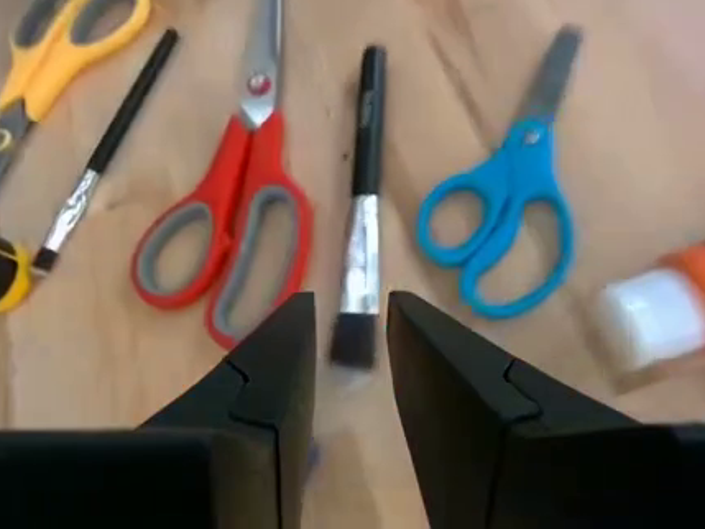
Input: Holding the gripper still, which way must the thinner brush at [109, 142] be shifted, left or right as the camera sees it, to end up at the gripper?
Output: Right
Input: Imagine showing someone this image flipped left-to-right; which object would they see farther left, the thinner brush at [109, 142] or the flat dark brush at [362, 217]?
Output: The flat dark brush
